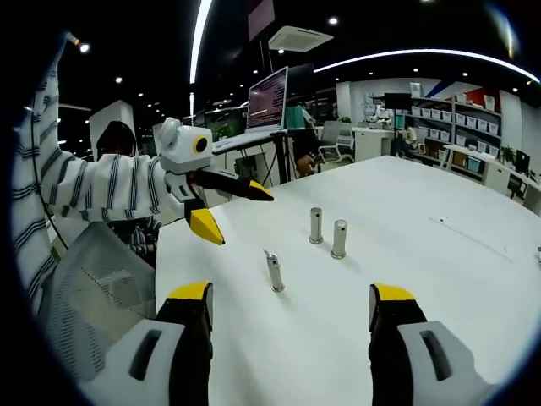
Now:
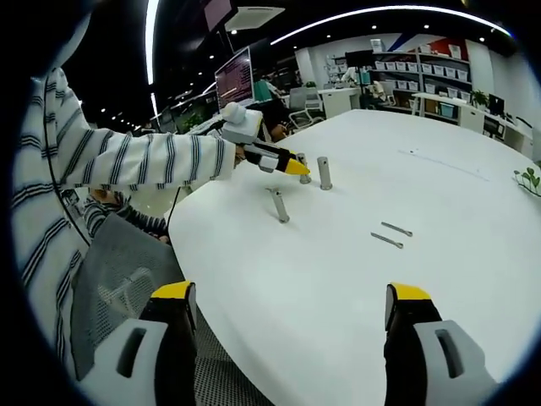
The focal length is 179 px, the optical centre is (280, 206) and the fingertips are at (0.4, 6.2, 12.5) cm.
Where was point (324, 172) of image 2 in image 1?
[339, 240]
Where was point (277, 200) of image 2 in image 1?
[273, 269]
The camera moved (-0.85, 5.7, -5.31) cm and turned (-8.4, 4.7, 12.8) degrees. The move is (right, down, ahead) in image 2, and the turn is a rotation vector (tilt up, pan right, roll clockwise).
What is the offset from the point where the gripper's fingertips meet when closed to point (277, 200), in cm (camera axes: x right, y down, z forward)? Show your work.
Match in image 1: (273, 269)
Lens distortion: small
Without the rotation = (273, 269) rotated by (8.4, -4.7, -12.8) degrees = (270, 243)
Shift in y = 243 - 200 = 43 px
Pixels from centre = 243 - 206 = 37 px
Depth = (focal length × move down - pixels from centre × move ahead) / shift = (179 × 5.7 - 37 × (-5.31)) / 43 = (1020.3 - (-196.47)) / 43 = 1216.77 / 43 = 28.3 cm
Right of the camera = (x - centre x) × depth / focal length = (277 - 280) × 28.3 / 179 = -0.5 cm
Down from the camera = (y - centre y) × depth / focal length = (200 - 206) × 28.3 / 179 = -0.9 cm
From the fingertips = (right, down, depth) - fingertips = (-0.5, -0.9, 28.3) - (0.4, 6.2, 12.5) = (-0.9, -7.1, 15.8) cm
Would closing now pinch that exact spot? no
